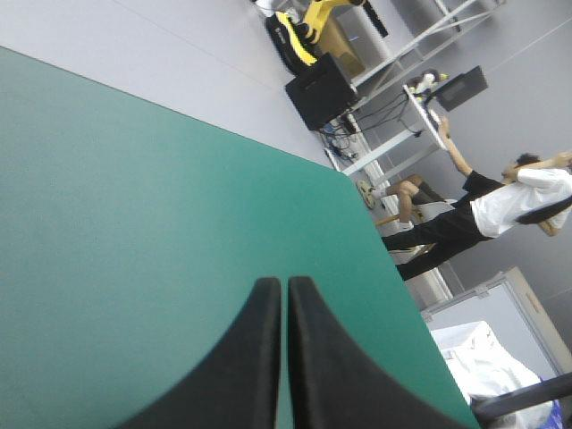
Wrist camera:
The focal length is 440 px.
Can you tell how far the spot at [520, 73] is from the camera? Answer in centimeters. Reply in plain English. 277 cm.
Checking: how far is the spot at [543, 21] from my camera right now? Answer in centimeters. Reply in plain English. It's about 273 cm away.
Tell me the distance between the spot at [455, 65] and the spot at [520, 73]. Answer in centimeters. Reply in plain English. 40 cm or so.
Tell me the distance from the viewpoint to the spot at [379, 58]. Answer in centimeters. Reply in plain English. Roughly 290 cm from the viewpoint.
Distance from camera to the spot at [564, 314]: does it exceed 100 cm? Yep
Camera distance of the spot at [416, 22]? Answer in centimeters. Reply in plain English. 296 cm.
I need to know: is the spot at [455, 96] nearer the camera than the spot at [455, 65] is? Yep
